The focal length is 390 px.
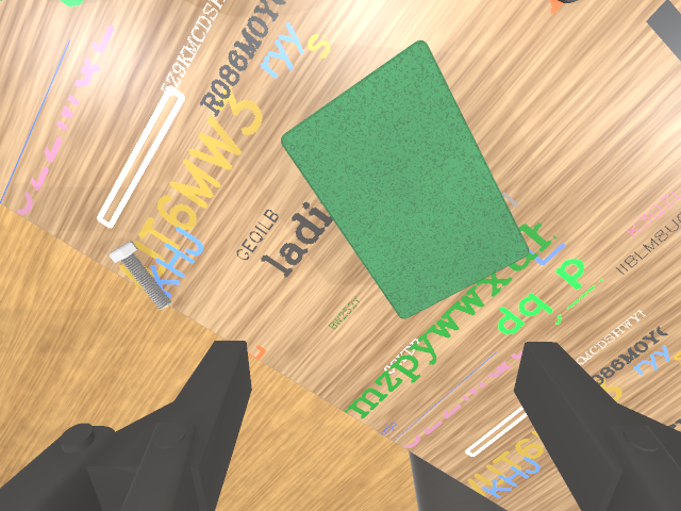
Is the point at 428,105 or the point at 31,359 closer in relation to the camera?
the point at 428,105

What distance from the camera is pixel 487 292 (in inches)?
8.65

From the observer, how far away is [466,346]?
0.234m

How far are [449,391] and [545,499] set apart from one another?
0.129 m

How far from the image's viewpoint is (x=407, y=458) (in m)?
1.169

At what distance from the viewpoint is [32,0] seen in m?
0.168

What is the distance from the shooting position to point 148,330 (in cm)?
100.7

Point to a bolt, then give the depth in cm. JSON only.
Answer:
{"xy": [140, 274], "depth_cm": 21.0}

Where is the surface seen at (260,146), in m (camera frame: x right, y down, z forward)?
(-0.039, -0.053, 0.191)

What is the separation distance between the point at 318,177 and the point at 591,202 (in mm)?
142

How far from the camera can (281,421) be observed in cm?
112.0

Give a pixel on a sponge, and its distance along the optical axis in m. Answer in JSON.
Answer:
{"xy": [408, 183], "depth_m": 0.160}

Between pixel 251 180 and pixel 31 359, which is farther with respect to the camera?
pixel 31 359

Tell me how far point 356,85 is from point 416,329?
142mm

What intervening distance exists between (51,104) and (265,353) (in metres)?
0.170

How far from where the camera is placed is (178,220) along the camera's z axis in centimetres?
20.7

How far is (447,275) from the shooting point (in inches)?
6.92

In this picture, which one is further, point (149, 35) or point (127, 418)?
point (127, 418)

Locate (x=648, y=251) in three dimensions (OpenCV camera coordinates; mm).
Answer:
(165, -2, 208)
